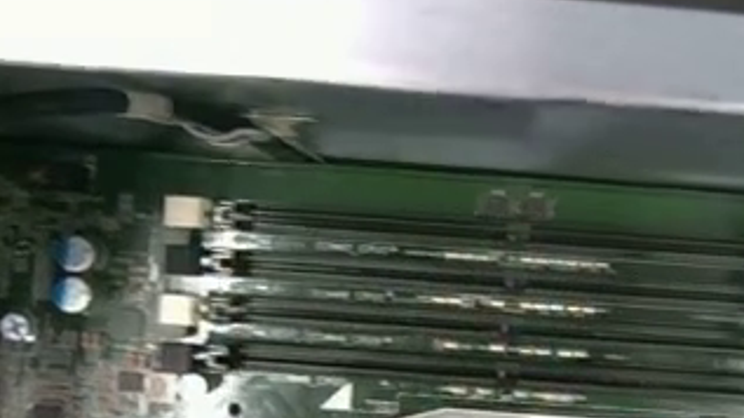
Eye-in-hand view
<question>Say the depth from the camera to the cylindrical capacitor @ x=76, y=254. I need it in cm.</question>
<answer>20.3 cm</answer>
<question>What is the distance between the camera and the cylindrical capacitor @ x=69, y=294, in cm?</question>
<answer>20.4 cm</answer>
